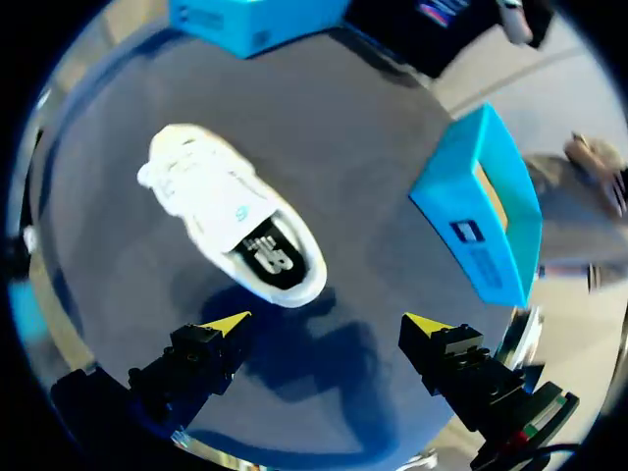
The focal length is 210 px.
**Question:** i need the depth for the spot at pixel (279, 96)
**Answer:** 10.9 inches.

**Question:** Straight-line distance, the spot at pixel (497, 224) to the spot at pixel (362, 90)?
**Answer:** 13.6 inches.

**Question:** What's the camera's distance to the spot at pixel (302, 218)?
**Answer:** 11.1 inches.

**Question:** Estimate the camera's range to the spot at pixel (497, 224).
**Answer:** 9.0 inches.

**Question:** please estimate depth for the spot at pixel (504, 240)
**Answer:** 9.4 inches.

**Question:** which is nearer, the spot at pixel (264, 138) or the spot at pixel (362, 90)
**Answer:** The spot at pixel (264, 138).

